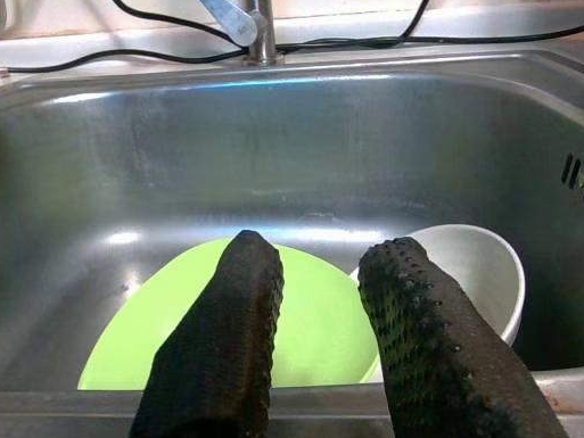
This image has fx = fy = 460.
> Depth to pixel 393,396, please. Roughly is fine. Write numbers in words.
three inches
> I want to know how far pixel 304,336 is from the camera. Roughly is fine. Write numbers in words.
fourteen inches
> What's the distance from my viewpoint to pixel 239,114? Roughly is fine. Write numbers in words.
eighteen inches
